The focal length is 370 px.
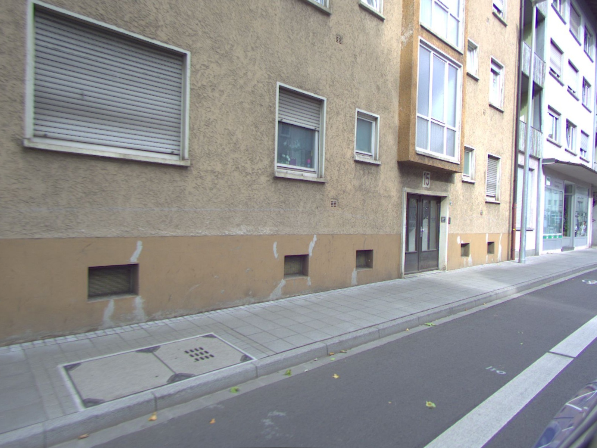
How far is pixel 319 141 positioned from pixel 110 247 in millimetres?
4035

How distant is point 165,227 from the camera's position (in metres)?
4.77

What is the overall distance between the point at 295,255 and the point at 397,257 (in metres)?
3.04

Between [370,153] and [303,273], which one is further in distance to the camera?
[370,153]

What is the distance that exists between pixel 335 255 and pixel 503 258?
27.9ft

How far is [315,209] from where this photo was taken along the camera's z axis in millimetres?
6683

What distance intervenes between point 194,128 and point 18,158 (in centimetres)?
207

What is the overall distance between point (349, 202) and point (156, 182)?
152 inches

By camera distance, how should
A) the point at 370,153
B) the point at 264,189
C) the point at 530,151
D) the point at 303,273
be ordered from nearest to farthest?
the point at 264,189
the point at 303,273
the point at 370,153
the point at 530,151

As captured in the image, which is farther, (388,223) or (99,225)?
(388,223)

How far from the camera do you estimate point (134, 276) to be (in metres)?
4.65

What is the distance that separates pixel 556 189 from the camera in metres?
17.7

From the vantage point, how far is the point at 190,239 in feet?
16.5

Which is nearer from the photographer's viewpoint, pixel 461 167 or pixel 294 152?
pixel 294 152

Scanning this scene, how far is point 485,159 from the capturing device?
11669 millimetres

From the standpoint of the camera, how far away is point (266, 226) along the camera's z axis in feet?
19.5

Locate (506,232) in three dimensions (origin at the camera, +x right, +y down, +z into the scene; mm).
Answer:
(7137, 284, 13108)

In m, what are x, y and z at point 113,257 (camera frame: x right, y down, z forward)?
(-2.22, 0.38, 4.33)

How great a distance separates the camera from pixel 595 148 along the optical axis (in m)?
22.4

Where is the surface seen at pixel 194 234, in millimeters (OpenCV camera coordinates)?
(-1442, 141, 5082)

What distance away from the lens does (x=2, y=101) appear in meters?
3.56

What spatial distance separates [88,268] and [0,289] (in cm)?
86

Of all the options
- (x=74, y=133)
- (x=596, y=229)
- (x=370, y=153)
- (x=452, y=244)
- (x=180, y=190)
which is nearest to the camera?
(x=74, y=133)
